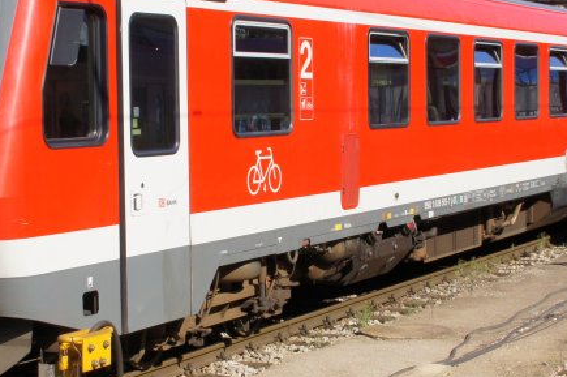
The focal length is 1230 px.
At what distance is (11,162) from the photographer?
23.1ft

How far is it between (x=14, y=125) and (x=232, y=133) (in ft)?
7.72

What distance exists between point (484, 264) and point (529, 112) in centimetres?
191

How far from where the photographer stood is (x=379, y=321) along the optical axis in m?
11.7

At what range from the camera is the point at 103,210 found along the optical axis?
775 centimetres

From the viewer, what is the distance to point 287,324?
11.0 metres

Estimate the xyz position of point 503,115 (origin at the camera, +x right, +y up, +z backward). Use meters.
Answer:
(2.52, 0.84, -14.16)

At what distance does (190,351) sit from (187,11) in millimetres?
2984

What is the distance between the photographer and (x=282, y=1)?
32.0 feet

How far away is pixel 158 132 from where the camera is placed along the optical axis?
8278 mm

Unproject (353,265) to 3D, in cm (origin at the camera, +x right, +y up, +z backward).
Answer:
(65, -71, -1142)

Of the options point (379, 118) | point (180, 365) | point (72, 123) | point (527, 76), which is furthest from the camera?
point (527, 76)

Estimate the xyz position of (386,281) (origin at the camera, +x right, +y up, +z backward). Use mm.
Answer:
(1187, -1069, -14214)

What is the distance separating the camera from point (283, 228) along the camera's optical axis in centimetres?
981

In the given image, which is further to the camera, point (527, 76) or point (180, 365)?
point (527, 76)

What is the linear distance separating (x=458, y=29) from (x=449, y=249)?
2.52 meters

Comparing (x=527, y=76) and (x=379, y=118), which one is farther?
(x=527, y=76)

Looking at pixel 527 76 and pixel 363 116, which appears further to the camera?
pixel 527 76

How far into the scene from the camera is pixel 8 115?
279 inches

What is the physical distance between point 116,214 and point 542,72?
8710mm

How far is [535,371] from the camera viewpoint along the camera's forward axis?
9733 millimetres

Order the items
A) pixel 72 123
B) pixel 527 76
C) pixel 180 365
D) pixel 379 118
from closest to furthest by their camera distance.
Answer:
pixel 72 123 → pixel 180 365 → pixel 379 118 → pixel 527 76

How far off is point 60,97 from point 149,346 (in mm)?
2345
